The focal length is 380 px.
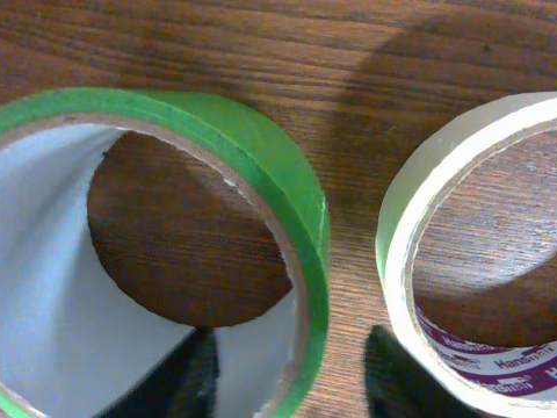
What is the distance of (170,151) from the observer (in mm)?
121

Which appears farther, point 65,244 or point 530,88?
point 65,244

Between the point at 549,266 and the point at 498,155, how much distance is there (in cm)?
4.1

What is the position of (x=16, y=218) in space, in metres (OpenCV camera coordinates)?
(-0.067, 0.003, 0.099)

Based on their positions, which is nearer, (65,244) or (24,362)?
(24,362)

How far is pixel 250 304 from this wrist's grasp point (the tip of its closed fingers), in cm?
4.0

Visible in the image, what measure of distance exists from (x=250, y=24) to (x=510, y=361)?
132 millimetres

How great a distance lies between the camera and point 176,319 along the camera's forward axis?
0.455ft

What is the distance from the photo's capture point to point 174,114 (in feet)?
0.207

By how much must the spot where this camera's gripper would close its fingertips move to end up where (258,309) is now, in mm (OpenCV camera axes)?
(-10, 1, 37)

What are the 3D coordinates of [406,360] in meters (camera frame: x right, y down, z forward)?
(0.025, 0.029, 0.072)

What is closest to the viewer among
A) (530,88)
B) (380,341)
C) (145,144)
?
(380,341)

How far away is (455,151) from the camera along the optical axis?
8.4 centimetres

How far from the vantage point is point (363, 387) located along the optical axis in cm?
13.7

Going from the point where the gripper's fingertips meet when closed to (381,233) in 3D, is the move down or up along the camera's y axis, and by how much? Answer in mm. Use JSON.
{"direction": "up", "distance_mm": 27}

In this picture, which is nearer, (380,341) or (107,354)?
(380,341)

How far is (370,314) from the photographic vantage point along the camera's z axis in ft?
0.421

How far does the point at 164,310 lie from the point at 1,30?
0.338ft

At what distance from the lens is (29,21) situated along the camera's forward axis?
4.58 inches

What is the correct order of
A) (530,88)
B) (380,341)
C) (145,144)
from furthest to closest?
1. (145,144)
2. (530,88)
3. (380,341)

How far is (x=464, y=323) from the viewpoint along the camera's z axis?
12.4 cm

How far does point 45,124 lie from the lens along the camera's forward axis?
6.9 cm

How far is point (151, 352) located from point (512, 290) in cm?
11.8

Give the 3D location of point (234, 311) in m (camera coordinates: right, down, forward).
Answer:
(-0.015, 0.036, 0.134)

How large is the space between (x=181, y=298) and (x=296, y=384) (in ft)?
0.233

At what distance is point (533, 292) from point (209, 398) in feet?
0.343

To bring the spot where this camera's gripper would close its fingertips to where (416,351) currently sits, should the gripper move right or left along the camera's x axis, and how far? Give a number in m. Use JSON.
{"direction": "right", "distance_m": 0.035}
